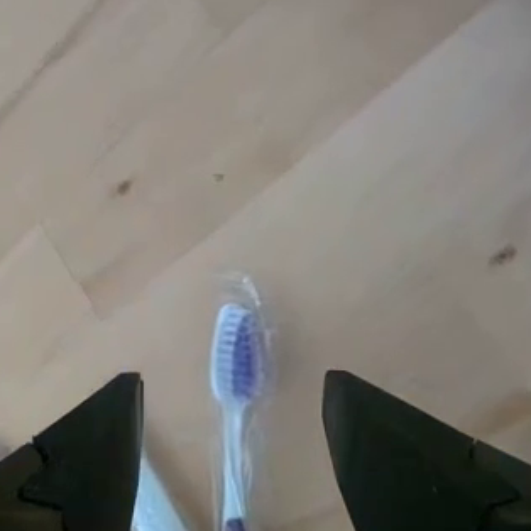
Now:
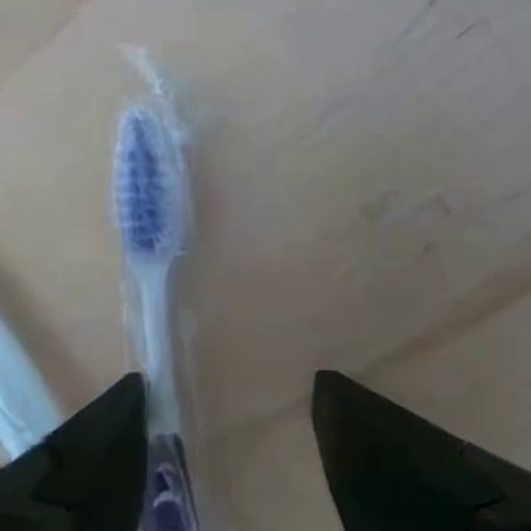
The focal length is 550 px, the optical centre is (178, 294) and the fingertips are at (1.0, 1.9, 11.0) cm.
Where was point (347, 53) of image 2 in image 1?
[362, 283]
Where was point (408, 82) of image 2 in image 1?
[397, 302]
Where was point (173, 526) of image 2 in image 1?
out of view
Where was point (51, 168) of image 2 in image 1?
[171, 340]
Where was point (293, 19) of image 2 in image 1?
[331, 262]
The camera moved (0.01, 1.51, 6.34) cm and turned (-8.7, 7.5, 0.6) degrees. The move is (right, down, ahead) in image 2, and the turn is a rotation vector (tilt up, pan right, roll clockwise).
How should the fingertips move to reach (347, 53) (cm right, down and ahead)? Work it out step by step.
Same point in image 1: (362, 283)
Lens distortion: small
Without the rotation = (362, 283) rotated by (8.7, -7.5, -0.6) degrees = (286, 199)
Parallax in y = 199 − 53 = 146 px
Pixels from centre = 199 − 294 = -95 px
Depth = (focal length × move down − pixels from centre × move ahead) ÷ parallax = (550 × 1.51 − (-95) × 6.34) ÷ 146 = (830.5 − (-602.3)) ÷ 146 = 1432.8 ÷ 146 = 9.8 cm
Right of the camera = (x − centre x) × depth ÷ focal length = (347 − 178) × 9.8 ÷ 550 = 3.0 cm
Down from the camera = (y − centre y) × depth ÷ focal length = (53 − 294) × 9.8 ÷ 550 = -4.3 cm
From the fingertips = (right, down, depth) − fingertips = (3.0, -4.3, 9.8) − (1.0, 1.9, 11.0) = (2.0, -6.2, -1.2) cm
Between the fingers? no
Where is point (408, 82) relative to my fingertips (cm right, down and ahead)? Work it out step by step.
Same point in image 1: (397, 302)
Lens distortion: small
Without the rotation = (397, 302) rotated by (8.7, -7.5, -0.6) degrees = (318, 217)
Parallax in y = 217 − 82 = 135 px
Pixels from centre = 217 − 294 = -77 px
Depth = (focal length × move down − pixels from centre × move ahead) ÷ parallax = (550 × 1.51 − (-77) × 6.34) ÷ 135 = (830.5 − (-488.18)) ÷ 135 = 1318.68 ÷ 135 = 9.8 cm
Right of the camera = (x − centre x) × depth ÷ focal length = (408 − 178) × 9.8 ÷ 550 = 4.1 cm
Down from the camera = (y − centre y) × depth ÷ focal length = (82 − 294) × 9.8 ÷ 550 = -3.8 cm
From the fingertips = (right, down, depth) − fingertips = (4.1, -3.8, 9.8) − (1.0, 1.9, 11.0) = (3.1, -5.7, -1.2) cm
Between the fingers? no
